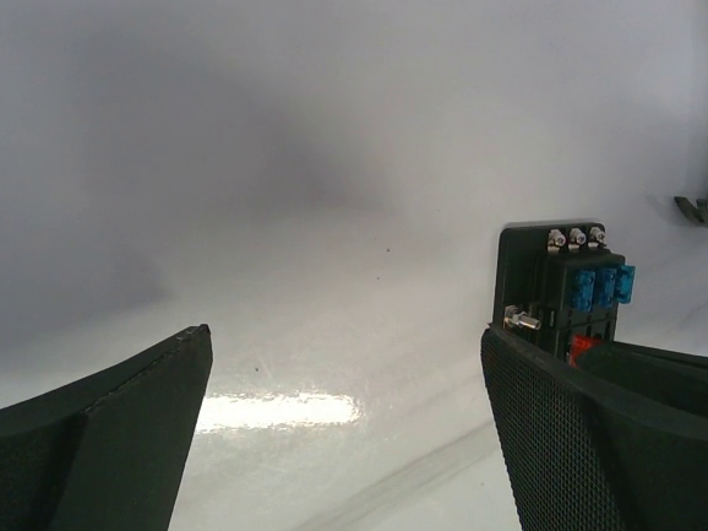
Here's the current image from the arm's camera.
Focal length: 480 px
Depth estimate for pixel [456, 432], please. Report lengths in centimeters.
Its depth is about 23.8 cm.
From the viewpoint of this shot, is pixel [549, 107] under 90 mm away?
No
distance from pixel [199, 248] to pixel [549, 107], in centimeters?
roughly 17.0 cm
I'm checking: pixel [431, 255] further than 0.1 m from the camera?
Yes
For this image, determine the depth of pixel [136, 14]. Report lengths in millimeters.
The depth is 143 mm.
